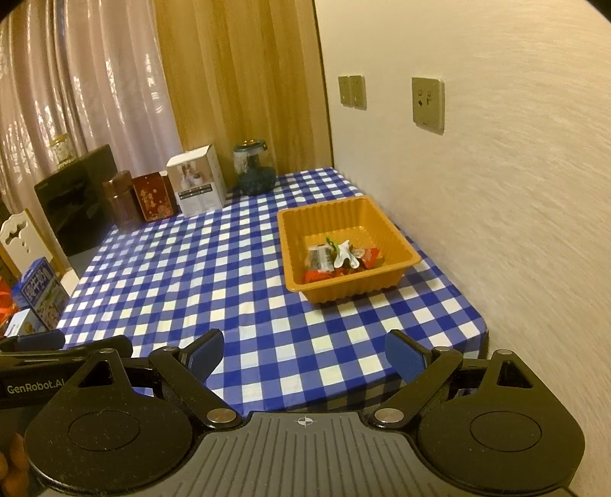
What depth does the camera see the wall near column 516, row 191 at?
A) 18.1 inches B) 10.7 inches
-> B
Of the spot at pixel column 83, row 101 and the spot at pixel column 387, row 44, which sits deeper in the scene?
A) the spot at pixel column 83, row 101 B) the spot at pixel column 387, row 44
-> A
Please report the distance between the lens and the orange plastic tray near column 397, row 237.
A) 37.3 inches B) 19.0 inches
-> B
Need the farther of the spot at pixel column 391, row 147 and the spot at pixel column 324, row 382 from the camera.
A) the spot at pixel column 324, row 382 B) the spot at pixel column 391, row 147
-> B
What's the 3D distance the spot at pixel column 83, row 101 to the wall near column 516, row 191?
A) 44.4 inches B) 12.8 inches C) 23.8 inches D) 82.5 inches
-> D
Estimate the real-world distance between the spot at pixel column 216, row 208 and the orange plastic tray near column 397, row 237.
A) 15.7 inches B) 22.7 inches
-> B
